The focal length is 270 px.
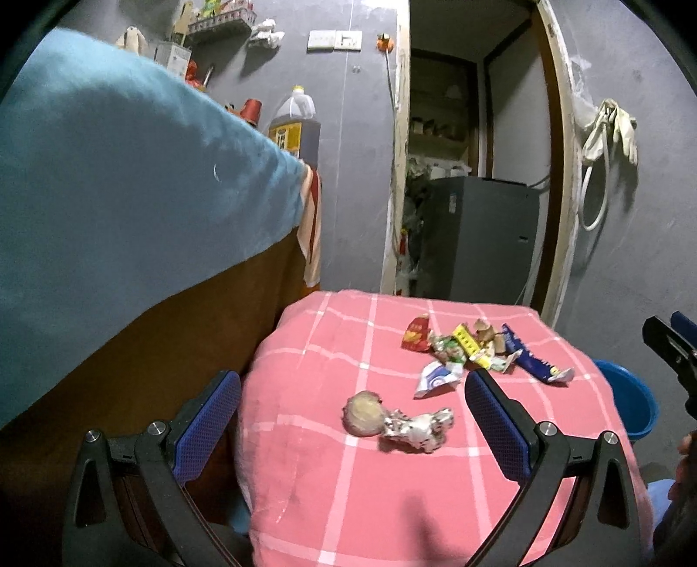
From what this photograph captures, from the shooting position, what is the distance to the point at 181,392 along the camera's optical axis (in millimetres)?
149

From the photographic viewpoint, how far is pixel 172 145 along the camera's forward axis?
0.321 feet

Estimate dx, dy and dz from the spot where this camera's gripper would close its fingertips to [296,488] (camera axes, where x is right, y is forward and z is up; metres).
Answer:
(-0.038, 0.022, -0.105)

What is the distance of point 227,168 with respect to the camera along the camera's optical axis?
16.1 cm

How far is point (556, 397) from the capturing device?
23.0 centimetres

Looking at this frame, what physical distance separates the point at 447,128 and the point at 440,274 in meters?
1.32

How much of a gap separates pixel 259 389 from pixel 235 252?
0.14 metres

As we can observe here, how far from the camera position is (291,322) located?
360mm

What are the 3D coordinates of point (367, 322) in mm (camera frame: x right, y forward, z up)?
(25, 388, -42)

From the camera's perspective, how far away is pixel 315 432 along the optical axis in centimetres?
19.2

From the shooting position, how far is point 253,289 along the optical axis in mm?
271

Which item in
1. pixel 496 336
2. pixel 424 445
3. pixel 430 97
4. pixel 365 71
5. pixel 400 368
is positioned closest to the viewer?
pixel 424 445

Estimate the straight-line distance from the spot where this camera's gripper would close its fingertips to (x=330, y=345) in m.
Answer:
0.18

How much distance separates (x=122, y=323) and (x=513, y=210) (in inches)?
56.66

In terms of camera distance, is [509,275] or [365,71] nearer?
[365,71]

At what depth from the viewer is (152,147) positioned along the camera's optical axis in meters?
0.08

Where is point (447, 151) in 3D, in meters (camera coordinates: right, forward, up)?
(0.778, 1.827, 1.145)

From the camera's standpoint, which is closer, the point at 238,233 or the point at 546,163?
the point at 238,233

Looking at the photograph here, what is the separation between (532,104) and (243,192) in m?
1.75

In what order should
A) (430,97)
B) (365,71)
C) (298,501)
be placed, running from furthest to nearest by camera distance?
(430,97) > (365,71) > (298,501)

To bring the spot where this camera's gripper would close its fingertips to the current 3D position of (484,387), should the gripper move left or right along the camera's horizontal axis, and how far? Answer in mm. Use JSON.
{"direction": "right", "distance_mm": 54}

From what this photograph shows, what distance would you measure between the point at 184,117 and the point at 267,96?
0.77 metres

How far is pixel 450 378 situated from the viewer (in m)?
0.24

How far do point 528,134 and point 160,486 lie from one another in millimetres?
1842

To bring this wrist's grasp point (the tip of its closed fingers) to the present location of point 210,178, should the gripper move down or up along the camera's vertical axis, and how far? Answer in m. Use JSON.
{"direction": "up", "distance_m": 0.110}

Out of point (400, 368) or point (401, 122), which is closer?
point (400, 368)

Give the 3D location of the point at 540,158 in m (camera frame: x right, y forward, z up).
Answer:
(1.048, 1.051, 0.741)
